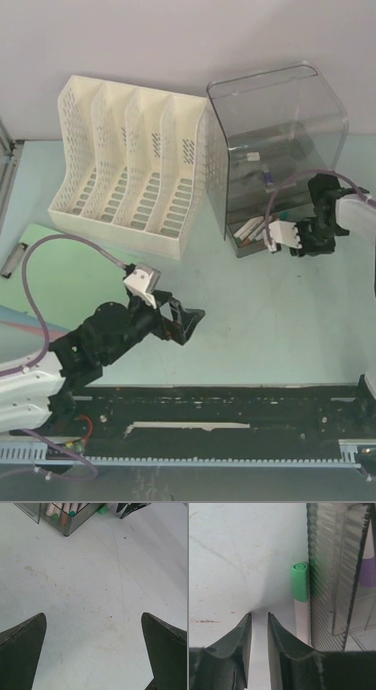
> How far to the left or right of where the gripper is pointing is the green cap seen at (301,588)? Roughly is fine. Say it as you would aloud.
Right: thirty-three millimetres.
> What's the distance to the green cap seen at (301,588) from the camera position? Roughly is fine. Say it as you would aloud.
One hundred thirty-one millimetres.
